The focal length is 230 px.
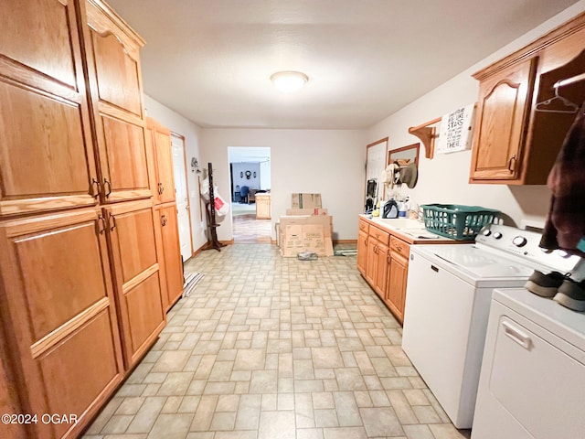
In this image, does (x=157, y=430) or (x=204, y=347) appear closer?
(x=157, y=430)

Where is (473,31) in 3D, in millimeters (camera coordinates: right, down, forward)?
(1238, -1281, 1549)

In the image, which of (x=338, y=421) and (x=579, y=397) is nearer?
(x=579, y=397)

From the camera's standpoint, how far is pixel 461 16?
1402mm

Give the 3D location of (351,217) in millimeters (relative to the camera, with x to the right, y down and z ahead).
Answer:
(1299, -50, 5004)

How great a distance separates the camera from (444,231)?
197cm

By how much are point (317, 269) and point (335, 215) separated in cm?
169

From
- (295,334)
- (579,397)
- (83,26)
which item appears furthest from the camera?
(295,334)

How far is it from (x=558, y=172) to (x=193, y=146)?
460 cm

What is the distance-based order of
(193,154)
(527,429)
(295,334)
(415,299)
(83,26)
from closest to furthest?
1. (527,429)
2. (83,26)
3. (415,299)
4. (295,334)
5. (193,154)

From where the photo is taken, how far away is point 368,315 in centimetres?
238

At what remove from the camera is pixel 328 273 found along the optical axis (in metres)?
3.45

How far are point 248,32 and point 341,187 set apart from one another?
3.63m

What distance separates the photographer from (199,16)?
143 centimetres

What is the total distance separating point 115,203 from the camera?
142 centimetres

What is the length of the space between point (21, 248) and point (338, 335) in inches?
84.0

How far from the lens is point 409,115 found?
3.06 meters

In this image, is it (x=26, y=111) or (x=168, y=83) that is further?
(x=168, y=83)

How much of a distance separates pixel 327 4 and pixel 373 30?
1.38 feet

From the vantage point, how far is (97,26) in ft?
4.09

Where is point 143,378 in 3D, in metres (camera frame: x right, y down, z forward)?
(-1.07, 1.14, 1.63)

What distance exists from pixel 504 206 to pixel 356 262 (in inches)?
92.0

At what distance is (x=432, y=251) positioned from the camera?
5.23 feet
